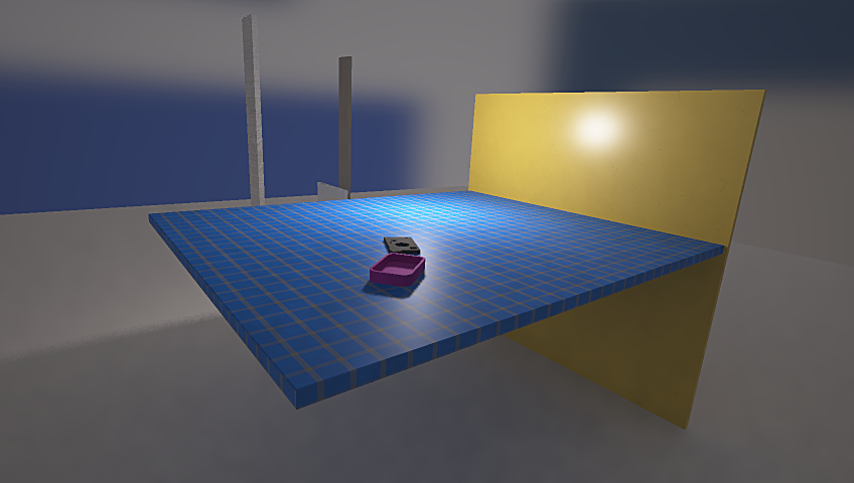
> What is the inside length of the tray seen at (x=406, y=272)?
13.4 centimetres
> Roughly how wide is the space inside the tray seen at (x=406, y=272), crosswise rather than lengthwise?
8.3 centimetres
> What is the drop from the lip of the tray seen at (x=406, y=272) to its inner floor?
2.0 centimetres
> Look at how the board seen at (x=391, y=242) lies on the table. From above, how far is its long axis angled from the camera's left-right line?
77°
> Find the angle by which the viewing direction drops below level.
15°
